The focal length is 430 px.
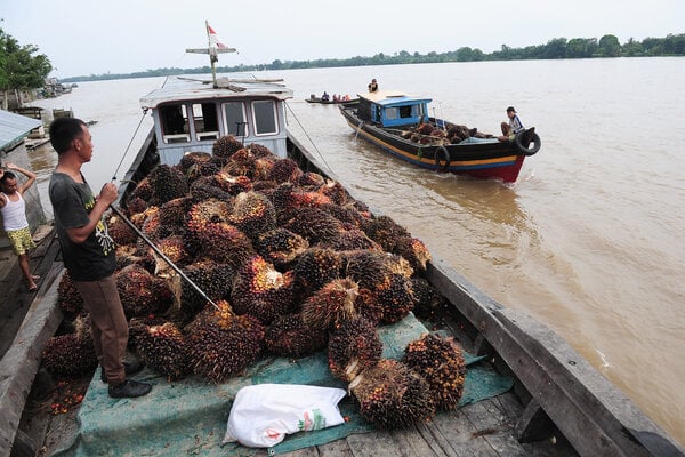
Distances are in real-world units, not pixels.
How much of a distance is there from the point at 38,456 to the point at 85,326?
3.05 feet

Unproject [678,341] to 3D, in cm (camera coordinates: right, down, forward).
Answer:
(455, 152, 581)

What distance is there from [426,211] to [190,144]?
19.8ft

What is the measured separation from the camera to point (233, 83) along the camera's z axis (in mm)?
10312

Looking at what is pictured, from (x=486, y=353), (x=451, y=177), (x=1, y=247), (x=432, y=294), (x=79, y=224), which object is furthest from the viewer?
(x=451, y=177)

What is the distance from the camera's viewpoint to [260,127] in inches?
331

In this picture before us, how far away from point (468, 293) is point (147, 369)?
253 cm

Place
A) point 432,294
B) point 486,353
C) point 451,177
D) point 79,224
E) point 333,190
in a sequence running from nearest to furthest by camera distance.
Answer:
1. point 79,224
2. point 486,353
3. point 432,294
4. point 333,190
5. point 451,177

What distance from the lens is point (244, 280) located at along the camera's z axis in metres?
3.21

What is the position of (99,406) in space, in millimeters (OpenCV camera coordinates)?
(-1486, 1087, 2631)

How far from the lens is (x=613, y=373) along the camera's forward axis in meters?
5.30

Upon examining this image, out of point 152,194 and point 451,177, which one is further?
point 451,177

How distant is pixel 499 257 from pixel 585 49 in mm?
85379

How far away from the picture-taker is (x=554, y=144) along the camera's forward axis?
16.7m

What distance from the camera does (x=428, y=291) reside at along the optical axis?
3.89m

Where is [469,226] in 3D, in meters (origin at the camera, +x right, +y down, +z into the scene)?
(3.01, -0.04, 10.14)

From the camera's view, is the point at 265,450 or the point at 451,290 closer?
the point at 265,450

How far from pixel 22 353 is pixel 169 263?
1.16m

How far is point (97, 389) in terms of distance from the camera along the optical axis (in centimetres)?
278

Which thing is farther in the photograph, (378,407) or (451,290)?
(451,290)

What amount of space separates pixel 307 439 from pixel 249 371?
25.2 inches

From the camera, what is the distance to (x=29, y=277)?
5555 millimetres

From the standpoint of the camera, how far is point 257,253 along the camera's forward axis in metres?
3.62
